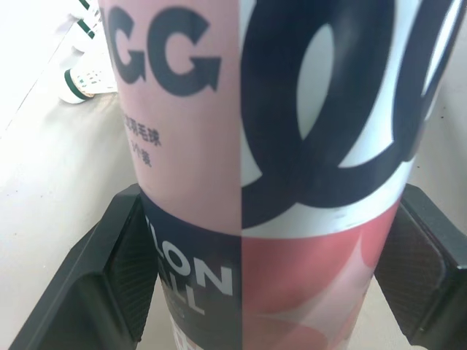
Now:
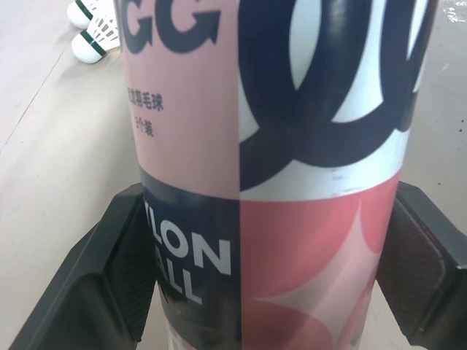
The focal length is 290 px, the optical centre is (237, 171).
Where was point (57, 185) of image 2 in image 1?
[55, 180]
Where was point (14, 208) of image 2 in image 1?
[12, 204]
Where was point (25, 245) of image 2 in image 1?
[23, 241]
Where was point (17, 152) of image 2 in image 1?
[14, 145]
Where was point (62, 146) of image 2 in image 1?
[60, 140]
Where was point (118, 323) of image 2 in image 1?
on the gripper
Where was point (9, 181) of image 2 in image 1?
[7, 176]
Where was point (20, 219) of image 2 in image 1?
[18, 215]
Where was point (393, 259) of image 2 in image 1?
on the gripper
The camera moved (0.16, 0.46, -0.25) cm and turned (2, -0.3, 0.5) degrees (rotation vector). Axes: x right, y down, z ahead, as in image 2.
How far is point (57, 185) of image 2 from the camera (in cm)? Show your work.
Match in image 1: (55, 180)
Lens distortion: small
Corrected for the turn = (55, 180) rotated by (-2, 0.3, -0.5) degrees = (57, 192)
Disparity in y = 192 - 185 = 7 px, too small to triangulate
Depth by eye ≈ 19.8 cm
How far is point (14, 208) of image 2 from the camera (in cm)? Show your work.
Match in image 1: (12, 204)
Lens distortion: too large to triangulate
Depth by eye ≈ 19.2 cm
